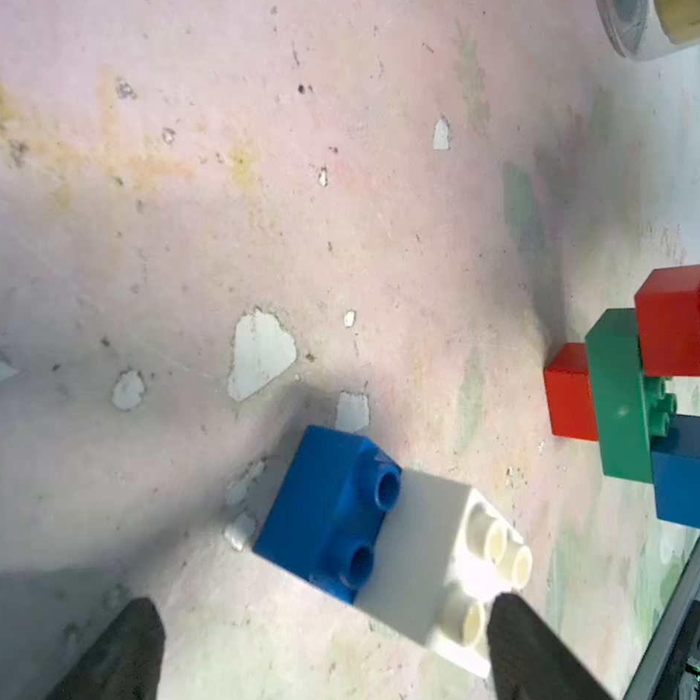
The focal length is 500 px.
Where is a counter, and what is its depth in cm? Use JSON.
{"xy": [15, 153], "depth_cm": 8.0}
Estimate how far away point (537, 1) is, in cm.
21.2
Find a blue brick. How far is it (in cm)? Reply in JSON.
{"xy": [322, 505], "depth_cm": 11.0}
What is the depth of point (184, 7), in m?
0.100
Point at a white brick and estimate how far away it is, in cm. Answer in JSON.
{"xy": [436, 538], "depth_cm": 10.6}
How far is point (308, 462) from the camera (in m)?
0.117
